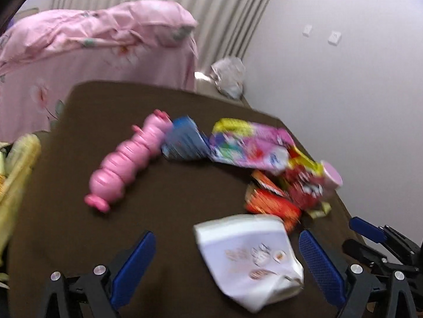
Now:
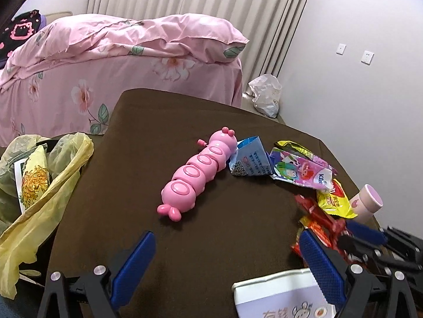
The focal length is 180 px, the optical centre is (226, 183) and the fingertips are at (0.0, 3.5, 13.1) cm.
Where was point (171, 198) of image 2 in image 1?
[97, 189]
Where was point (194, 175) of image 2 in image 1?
[120, 163]
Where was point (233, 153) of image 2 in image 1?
[167, 137]
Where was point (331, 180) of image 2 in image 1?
[286, 159]
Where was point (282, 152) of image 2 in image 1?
[224, 132]
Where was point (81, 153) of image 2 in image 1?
[27, 155]
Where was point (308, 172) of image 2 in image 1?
[256, 152]
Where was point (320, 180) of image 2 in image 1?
[272, 159]
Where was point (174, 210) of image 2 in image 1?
[100, 200]
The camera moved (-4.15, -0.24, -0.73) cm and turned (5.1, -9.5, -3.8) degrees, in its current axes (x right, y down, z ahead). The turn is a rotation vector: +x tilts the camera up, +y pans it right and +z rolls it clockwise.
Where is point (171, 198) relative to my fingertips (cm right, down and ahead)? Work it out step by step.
In image 1: (97, 189)
Lens distortion: too large to triangulate
Estimated depth ≈ 14.8 cm
Right of the camera ≈ -4.7 cm
Down from the camera ≈ 1.3 cm
Offset = (right, down, depth) − fingertips = (-4.7, 1.3, 14.8) − (0.0, 3.5, 13.1) = (-4.7, -2.2, 1.7) cm
Between the fingers? no
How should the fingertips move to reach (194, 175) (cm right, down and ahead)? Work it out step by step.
In image 1: (120, 163)
Lens distortion: too large to triangulate
Estimated depth ≈ 17.1 cm
Right of the camera = (x − centre x) × depth / focal length = (194 − 226) × 17.1 / 180 = -3.0 cm
Down from the camera = (y − centre y) × depth / focal length = (175 − 183) × 17.1 / 180 = -0.8 cm
Offset = (right, down, depth) − fingertips = (-3.0, -0.8, 17.1) − (0.0, 3.5, 13.1) = (-3.0, -4.3, 4.0) cm
Between the fingers? no
